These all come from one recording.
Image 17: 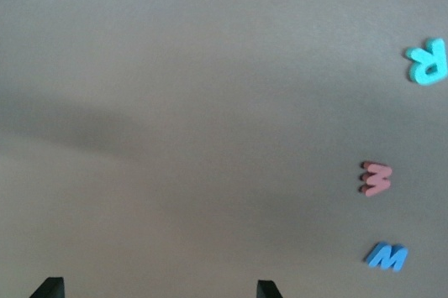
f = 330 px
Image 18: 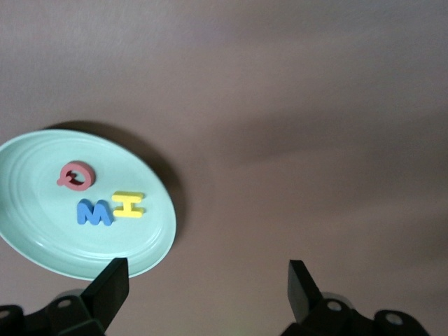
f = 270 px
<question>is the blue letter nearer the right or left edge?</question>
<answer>left</answer>
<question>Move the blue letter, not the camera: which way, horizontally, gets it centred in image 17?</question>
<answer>left</answer>
